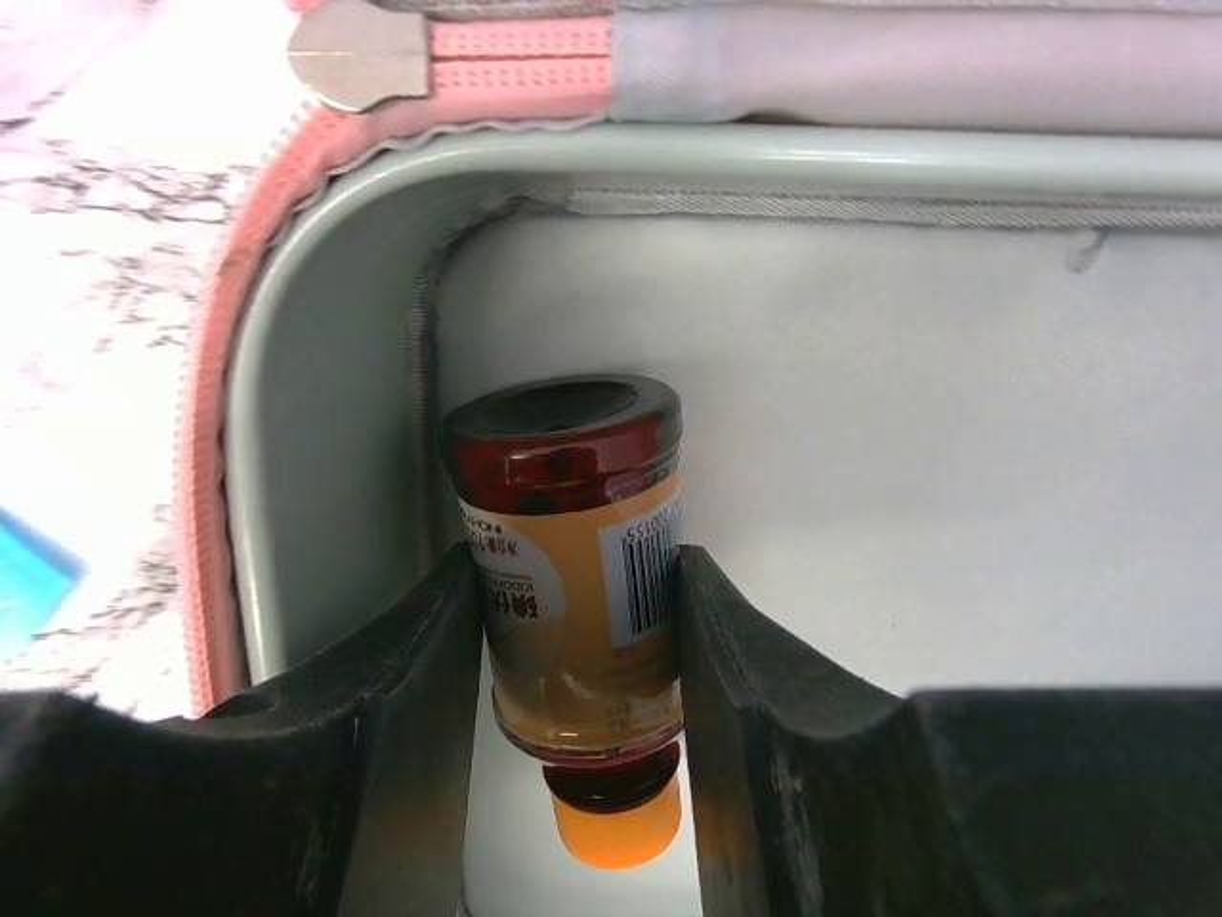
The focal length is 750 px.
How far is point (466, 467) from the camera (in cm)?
11.5
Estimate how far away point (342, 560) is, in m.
0.13
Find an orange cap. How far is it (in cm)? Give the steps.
Location: (621, 839)
Edges: (560, 836), (680, 817)
Size in the image = √((680 − 560)² + (836 − 817)²) = 121 px
Physical size ≈ 2.6 cm
Distance from the camera = focal length × physical size / size in the image = 750 × 2.6 / 121 = 16.1 cm
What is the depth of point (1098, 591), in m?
0.18
